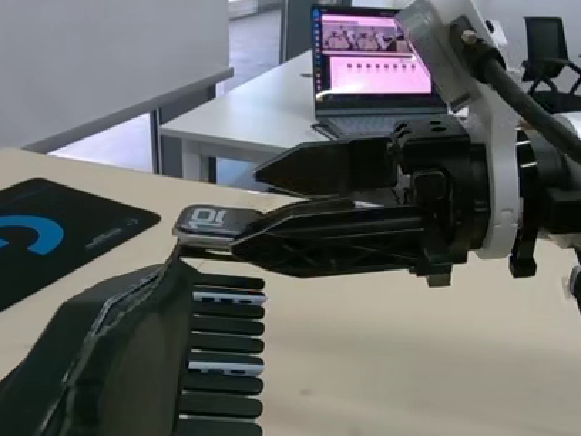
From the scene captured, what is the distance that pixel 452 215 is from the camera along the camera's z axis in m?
0.223

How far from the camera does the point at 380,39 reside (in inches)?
44.46

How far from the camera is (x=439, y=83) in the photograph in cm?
21.8

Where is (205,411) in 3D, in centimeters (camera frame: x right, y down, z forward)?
(-2.3, 5.2, 15.2)

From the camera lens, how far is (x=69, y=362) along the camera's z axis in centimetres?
6.5

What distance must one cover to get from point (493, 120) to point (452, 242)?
5.2cm

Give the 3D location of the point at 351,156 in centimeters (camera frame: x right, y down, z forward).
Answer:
(2.9, -2.9, 26.4)

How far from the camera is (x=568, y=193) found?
22.6 cm

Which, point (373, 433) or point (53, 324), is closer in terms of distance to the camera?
point (53, 324)

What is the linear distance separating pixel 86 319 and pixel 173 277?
20mm

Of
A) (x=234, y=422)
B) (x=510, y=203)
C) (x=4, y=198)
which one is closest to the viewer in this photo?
(x=234, y=422)

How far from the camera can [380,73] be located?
1139mm

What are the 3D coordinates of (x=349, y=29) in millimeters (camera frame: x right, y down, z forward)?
(118, -372, 1116)

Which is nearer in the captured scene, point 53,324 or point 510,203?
point 53,324

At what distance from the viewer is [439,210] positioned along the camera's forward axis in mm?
223

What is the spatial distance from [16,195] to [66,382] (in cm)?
71.9

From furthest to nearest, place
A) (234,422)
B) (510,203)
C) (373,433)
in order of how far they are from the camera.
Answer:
(373,433)
(510,203)
(234,422)

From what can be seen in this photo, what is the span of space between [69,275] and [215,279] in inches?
15.70

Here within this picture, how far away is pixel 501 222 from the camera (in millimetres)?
223

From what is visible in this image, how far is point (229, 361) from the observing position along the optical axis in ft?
0.548

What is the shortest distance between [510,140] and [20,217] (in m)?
0.585

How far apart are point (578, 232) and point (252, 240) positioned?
138 mm

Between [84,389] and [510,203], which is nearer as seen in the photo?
[84,389]
